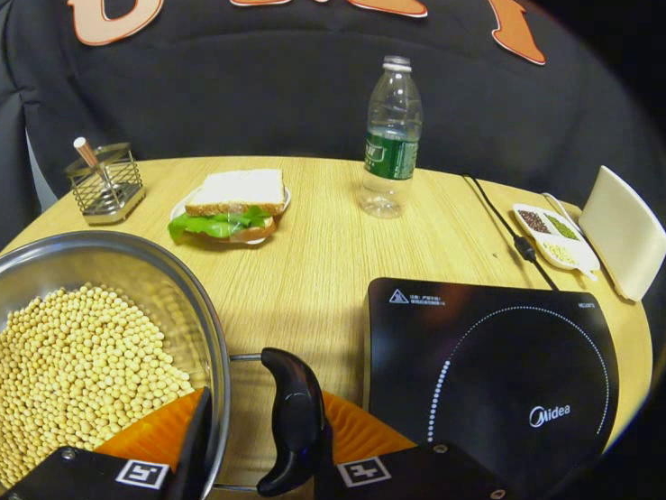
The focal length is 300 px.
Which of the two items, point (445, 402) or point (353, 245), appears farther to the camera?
point (353, 245)

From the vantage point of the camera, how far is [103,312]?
17.4 centimetres

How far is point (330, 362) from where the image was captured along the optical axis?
20.9 centimetres

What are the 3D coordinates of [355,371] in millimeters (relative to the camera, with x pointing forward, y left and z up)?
(206, -21, -100)

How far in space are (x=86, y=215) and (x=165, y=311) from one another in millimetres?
314

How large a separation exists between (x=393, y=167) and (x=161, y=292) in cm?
30.0

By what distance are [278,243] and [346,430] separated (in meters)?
0.256

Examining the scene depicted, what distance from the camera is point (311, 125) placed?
582 millimetres

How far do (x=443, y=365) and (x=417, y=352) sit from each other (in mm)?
20

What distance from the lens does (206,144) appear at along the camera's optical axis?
1.992 feet

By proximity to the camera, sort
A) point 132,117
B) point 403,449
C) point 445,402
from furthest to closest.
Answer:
point 132,117, point 445,402, point 403,449

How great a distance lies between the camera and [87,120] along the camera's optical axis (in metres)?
0.465

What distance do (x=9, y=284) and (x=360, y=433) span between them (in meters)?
0.277

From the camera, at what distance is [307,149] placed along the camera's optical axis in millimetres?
623

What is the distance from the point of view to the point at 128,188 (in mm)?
383

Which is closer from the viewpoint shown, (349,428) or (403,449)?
(403,449)

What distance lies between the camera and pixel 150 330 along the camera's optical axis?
174 mm

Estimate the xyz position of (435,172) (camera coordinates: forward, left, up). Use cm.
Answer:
(56.7, -21.7, 17.8)

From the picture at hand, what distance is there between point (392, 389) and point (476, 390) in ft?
0.194

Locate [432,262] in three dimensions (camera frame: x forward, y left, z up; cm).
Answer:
(32.4, -11.3, -1.2)

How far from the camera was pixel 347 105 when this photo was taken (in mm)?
546

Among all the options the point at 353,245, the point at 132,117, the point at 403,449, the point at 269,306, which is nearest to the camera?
the point at 403,449

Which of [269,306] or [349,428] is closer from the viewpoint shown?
[349,428]
